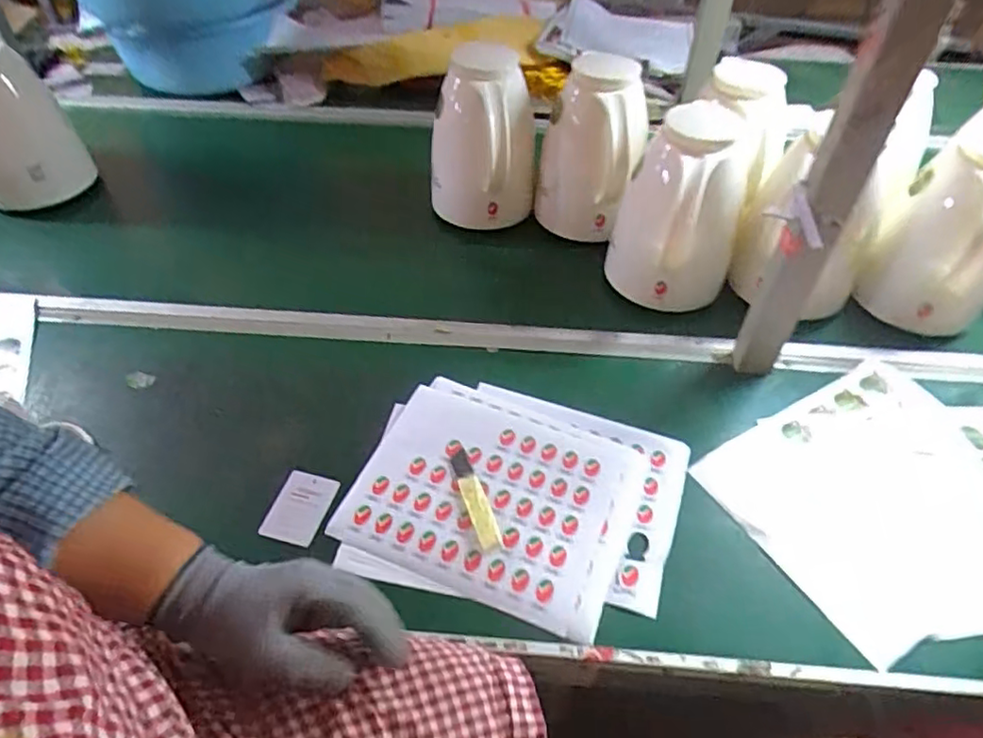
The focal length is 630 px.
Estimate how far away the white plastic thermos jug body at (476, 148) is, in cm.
70.8
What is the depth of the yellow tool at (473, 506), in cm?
55.3
